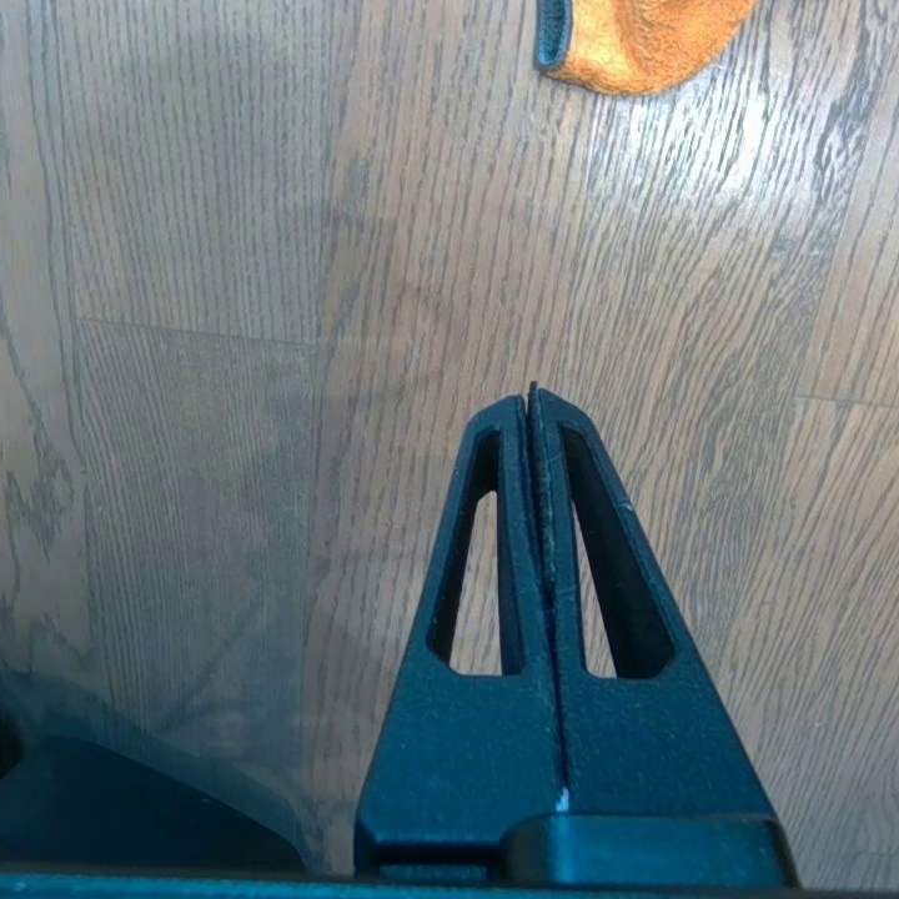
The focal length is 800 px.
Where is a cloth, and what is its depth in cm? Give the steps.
Location: (617, 45)
Edges: (537, 47), (723, 47)
Apparent size = 723 - 537 = 186 px
Physical size ~ 8.2 cm
Depth = focal length * physical size / apparent size = 800 * 8.2 / 186 = 35.3 cm
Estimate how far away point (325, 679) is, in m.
0.500
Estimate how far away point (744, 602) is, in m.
0.480
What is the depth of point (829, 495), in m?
0.453
